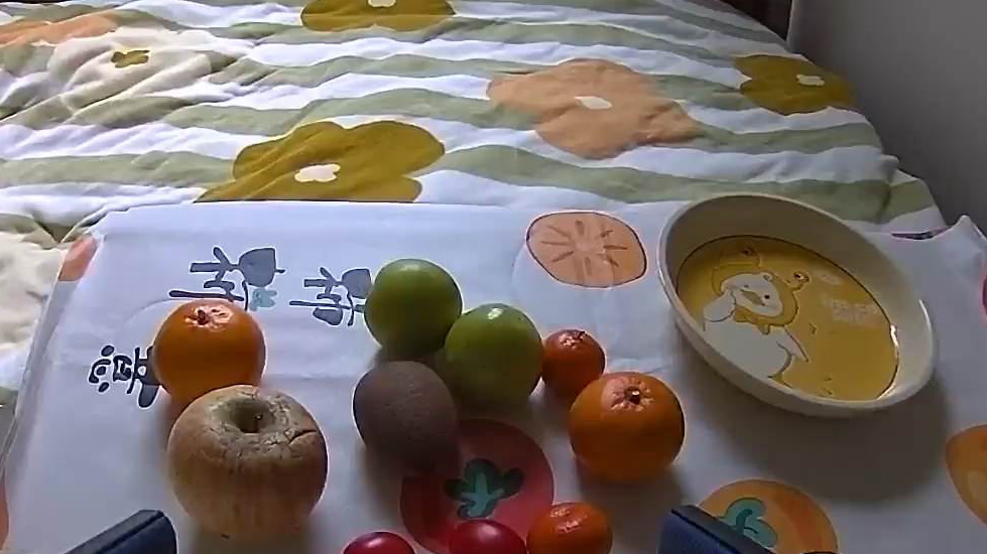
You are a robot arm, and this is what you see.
<question>Find the depth of the kiwi.</question>
<answer>0.362 m.</answer>
<question>Find the depth of the large brownish apple.</question>
<answer>0.307 m.</answer>
<question>Check whether the kiwi measures more than 0.11 m from side to side. Return a boolean.</question>
<answer>False</answer>
<question>would the large brownish apple be more than 0.028 m across
Return a boolean.</question>
<answer>True</answer>
<question>Not the pixel distance, the real one: how far is the kiwi at (404, 412) from the large brownish apple at (247, 453)?</question>
<answer>Straight line: 0.086 m.</answer>
